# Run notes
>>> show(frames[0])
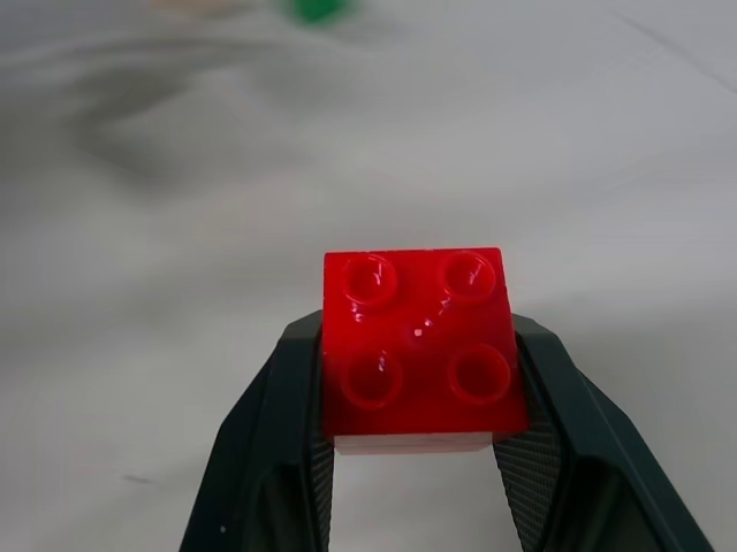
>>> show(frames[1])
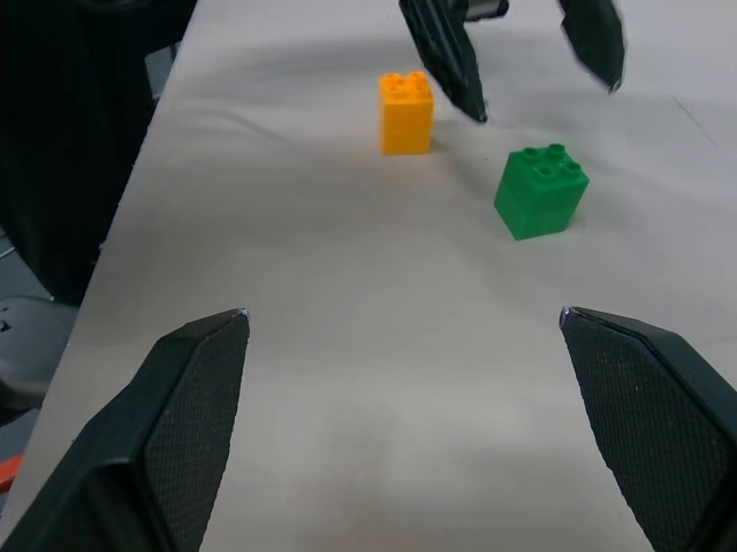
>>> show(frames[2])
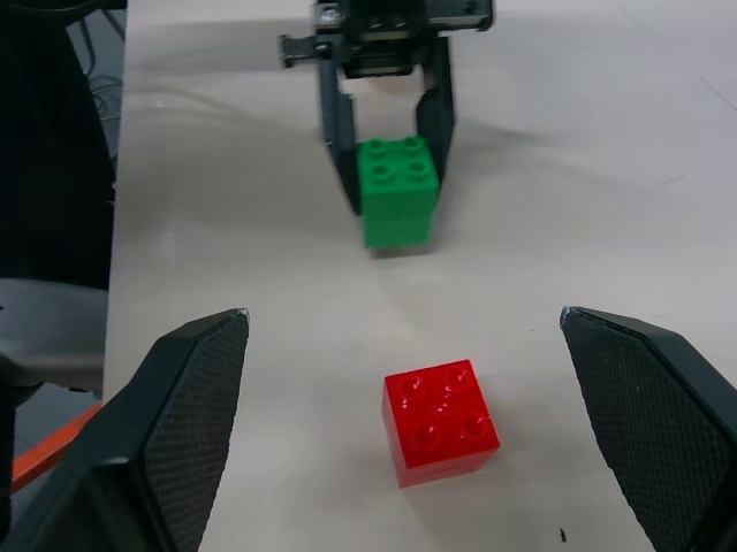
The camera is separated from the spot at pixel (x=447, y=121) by 194 mm.
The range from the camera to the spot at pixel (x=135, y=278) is 212 mm.
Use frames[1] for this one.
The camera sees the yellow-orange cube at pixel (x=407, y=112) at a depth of 267 mm.
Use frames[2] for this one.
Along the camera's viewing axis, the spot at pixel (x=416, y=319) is 197 mm out.
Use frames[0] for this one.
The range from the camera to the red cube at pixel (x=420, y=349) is 74 mm.
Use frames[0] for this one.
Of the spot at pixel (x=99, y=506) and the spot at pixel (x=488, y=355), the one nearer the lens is the spot at pixel (x=488, y=355).
